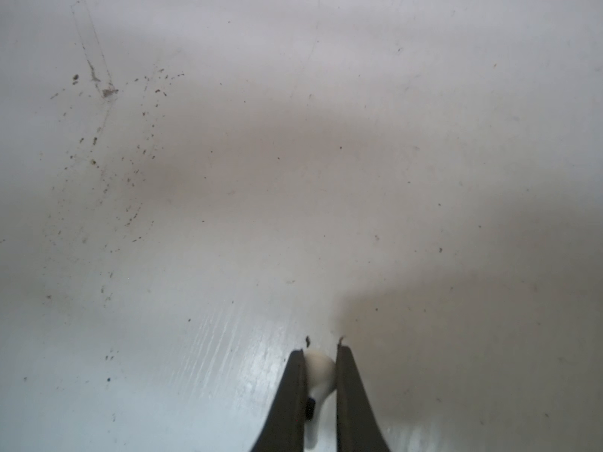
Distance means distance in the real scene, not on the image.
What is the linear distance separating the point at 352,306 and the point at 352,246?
0.028m

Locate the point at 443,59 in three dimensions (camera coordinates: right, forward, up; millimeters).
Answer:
(77, 129, 84)

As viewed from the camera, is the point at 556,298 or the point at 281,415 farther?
the point at 556,298

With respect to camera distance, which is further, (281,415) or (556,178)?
(556,178)

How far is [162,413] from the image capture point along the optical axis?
0.138 meters

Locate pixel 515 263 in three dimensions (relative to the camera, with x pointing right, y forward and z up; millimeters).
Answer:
(99, 110, -16)

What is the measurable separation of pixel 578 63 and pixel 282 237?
0.554ft

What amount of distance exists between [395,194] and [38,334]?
218mm

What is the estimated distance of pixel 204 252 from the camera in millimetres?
145

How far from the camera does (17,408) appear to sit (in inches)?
6.24

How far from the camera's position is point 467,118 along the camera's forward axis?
0.402 feet

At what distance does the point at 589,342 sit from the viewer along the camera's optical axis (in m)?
0.100

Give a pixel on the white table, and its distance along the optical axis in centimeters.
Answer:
(301, 156), 13.9 centimeters

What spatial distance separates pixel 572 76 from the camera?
114mm

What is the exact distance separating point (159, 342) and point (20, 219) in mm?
127

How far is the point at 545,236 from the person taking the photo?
0.356 feet

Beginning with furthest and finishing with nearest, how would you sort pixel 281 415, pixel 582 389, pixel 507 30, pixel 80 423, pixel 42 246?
pixel 42 246 > pixel 80 423 > pixel 507 30 > pixel 582 389 > pixel 281 415

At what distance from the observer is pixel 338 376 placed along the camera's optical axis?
0.256 feet
